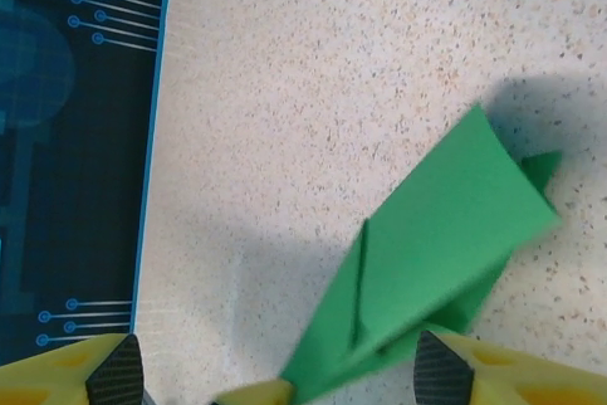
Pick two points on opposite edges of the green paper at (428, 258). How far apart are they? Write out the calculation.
Actual size ≈ 15.5 cm
Edges: (301, 404), (514, 162)
Apparent size = √((514 - 301)² + (404 - 162)²) = 322 px
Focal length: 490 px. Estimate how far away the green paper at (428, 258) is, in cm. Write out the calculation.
Depth = focal length × actual size / apparent size = 490 × 15.5 / 322 = 23.6 cm
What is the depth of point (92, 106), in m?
0.786
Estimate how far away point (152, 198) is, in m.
0.752
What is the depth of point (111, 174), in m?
0.804
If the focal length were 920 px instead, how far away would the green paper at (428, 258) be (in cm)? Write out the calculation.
Depth = focal length × actual size / apparent size = 920 × 15.5 / 322 = 44.3 cm
